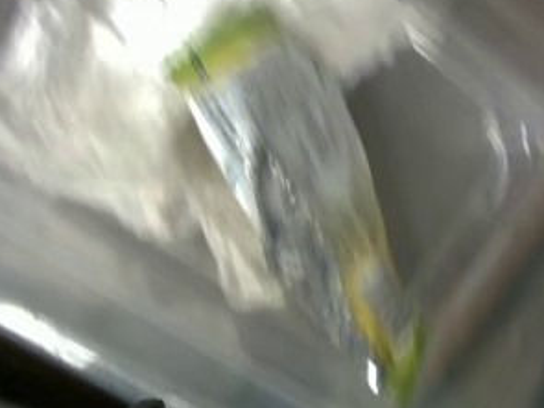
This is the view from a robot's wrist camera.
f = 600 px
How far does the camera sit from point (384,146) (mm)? 228 mm
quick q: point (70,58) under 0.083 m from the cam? No
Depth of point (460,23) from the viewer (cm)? 22.4 cm
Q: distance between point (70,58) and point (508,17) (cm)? 15.8 cm
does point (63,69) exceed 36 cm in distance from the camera No
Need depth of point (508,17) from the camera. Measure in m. 0.225 m
